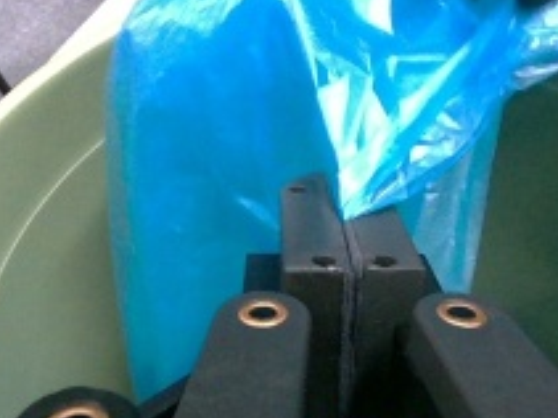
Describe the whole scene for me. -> A black gripper with two fingers is pinching a shiny, see-through blue plastic bag. Around and behind the bag is a green, rounded container, and a bit of grey floor shows in the top left corner. The gripper's dark parts have copper-coloured rings at their joints.
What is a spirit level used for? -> It is used to check whether a surface is perfectly horizontal or vertical.
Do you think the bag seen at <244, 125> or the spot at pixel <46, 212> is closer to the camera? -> The bag seen at <244, 125>.
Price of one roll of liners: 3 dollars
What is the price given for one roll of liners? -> 3 dollars.
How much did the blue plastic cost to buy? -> Can't tell from the photo.
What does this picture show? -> It shows a black robotic gripper holding blue plastic film at a green container.
